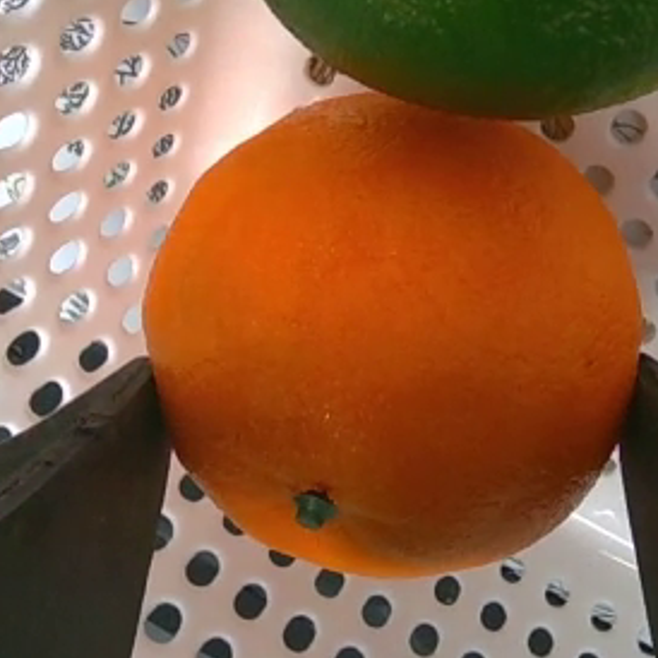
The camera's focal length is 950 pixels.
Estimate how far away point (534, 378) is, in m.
0.120
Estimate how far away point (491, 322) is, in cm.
11.8
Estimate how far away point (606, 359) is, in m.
0.127
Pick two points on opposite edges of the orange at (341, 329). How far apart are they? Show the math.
Physical span: about 7.0 cm
Edges: (147, 288), (630, 391)
Span in the image = sqrt((630 - 147)^2 + (391 - 288)^2) = 494 px
